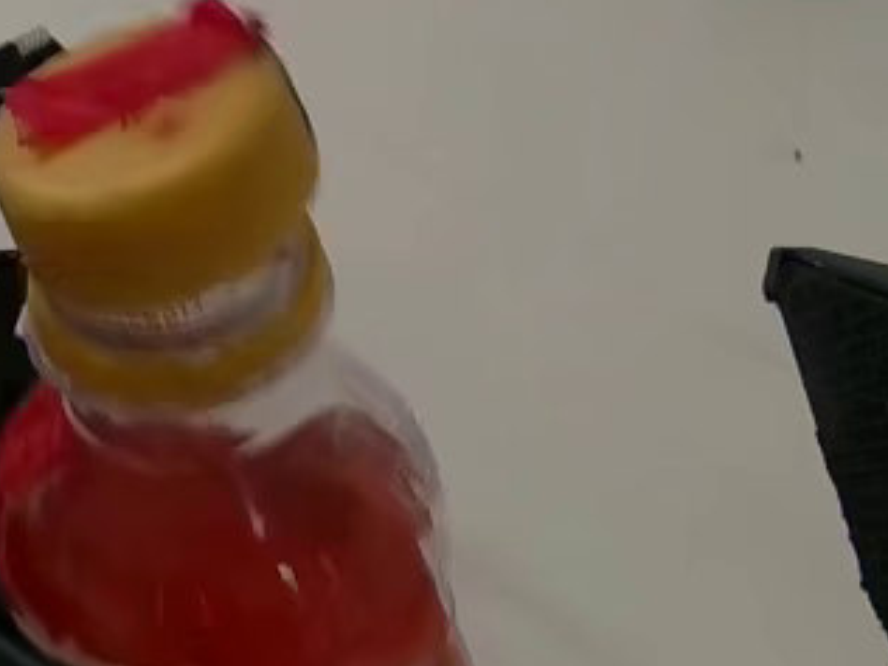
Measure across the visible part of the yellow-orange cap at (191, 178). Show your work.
Actual size ≈ 2.8 cm
Opposite edges: (12, 228), (312, 145)
Size in the image = √((312 − 12)² + (228 − 145)²) = 311 px
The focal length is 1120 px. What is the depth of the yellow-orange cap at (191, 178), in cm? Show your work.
Depth = focal length × actual size / size in the image = 1120 × 2.8 / 311 = 10.1 cm
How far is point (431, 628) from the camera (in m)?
0.137
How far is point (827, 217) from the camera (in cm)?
41.5
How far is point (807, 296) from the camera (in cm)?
10.0
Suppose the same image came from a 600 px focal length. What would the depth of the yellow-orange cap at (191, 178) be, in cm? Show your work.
Depth = focal length × actual size / size in the image = 600 × 2.8 / 311 = 5.4 cm
